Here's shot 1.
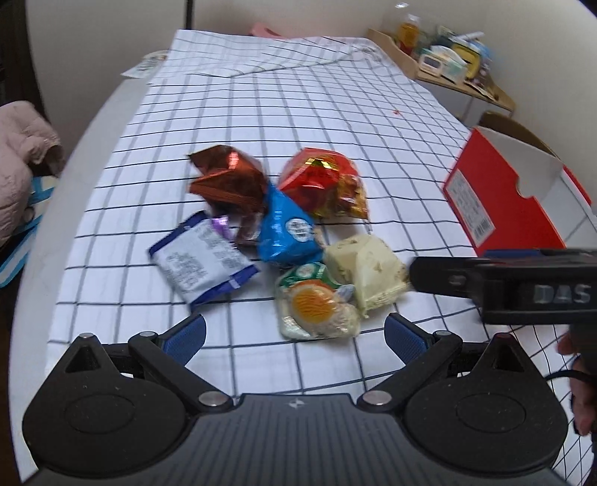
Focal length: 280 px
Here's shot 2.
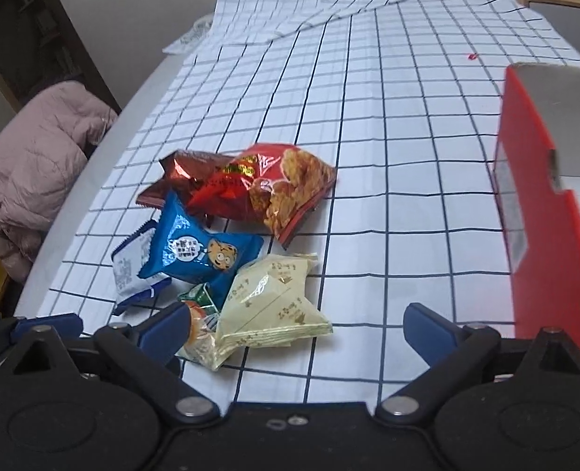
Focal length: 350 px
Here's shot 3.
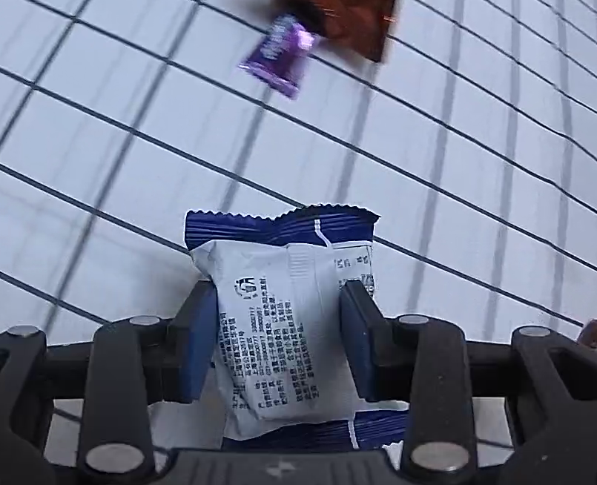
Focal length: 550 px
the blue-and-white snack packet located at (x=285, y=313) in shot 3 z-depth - 0.156 m
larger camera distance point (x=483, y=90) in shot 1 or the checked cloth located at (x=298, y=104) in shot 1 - Point (x=483, y=90) in shot 1
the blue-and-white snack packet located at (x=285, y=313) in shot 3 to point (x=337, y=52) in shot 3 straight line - 0.167 m
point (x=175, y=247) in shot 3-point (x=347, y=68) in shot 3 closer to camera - Point (x=175, y=247) in shot 3
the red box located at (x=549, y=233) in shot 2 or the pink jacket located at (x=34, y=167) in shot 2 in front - The red box
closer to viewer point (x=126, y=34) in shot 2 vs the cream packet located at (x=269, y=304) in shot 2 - The cream packet located at (x=269, y=304) in shot 2
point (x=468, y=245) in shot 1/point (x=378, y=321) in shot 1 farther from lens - Point (x=468, y=245) in shot 1
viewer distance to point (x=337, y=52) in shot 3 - 0.273 m
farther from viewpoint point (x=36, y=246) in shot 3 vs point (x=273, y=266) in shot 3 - Point (x=36, y=246) in shot 3
